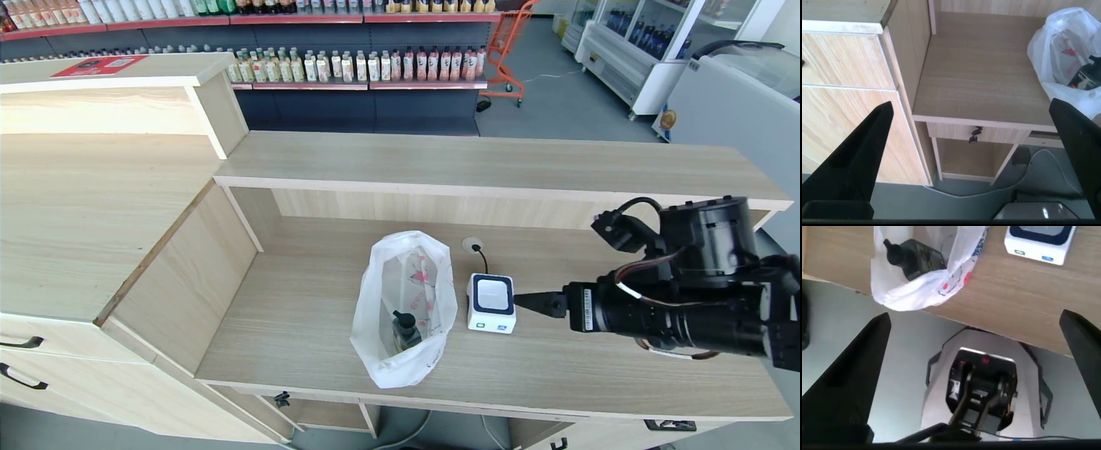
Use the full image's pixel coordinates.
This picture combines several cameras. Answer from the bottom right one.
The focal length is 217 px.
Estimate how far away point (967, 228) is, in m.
0.34
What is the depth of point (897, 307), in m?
0.39
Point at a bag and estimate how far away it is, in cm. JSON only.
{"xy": [905, 293], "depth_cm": 35.3}
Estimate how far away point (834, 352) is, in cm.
157.2
